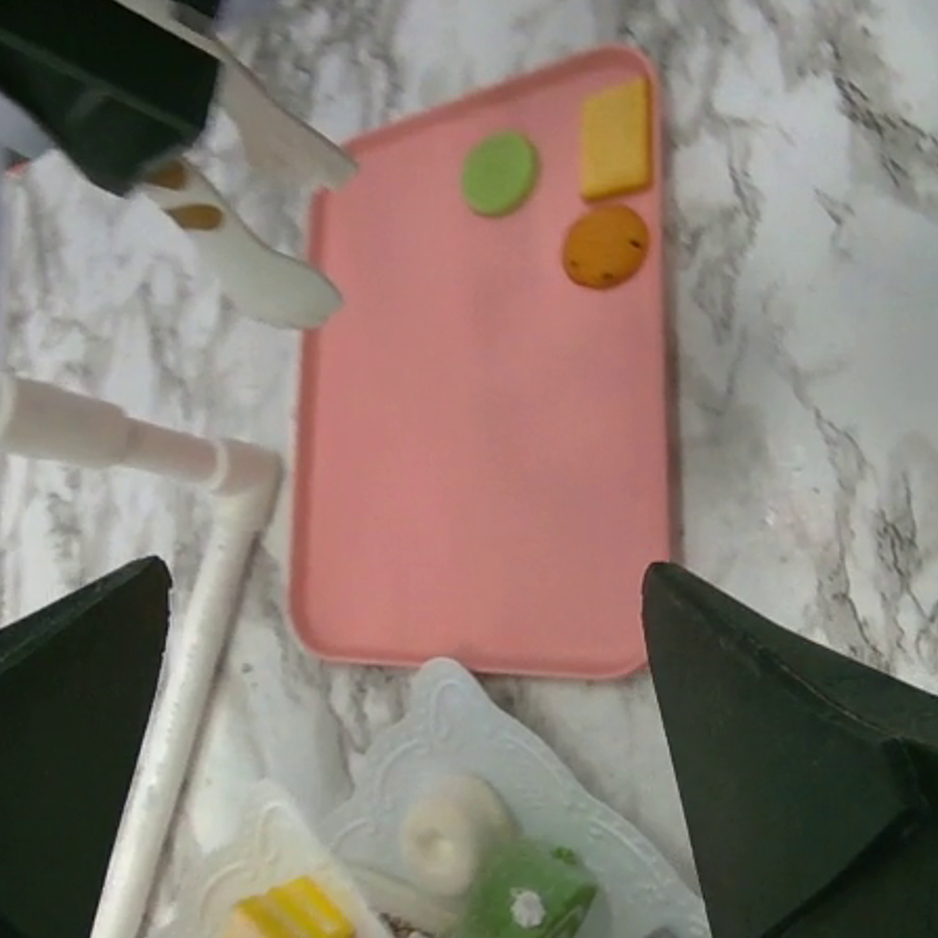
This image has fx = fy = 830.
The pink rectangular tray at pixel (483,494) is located 272 mm from the end effector's fingertips.
